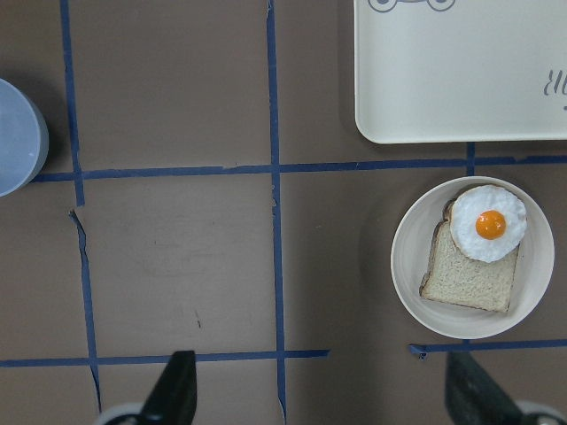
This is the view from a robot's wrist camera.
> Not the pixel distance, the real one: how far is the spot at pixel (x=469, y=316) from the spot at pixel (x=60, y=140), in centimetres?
Approximately 55.6 cm.
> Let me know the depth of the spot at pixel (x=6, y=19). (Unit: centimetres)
Approximately 48.6 cm.
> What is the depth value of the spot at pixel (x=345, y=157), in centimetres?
Approximately 50.7 cm.
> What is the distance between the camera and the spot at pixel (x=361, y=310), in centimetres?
Approximately 52.8 cm.
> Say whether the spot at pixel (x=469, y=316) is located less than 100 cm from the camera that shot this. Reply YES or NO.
YES.
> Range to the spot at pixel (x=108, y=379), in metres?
Approximately 0.535 m.
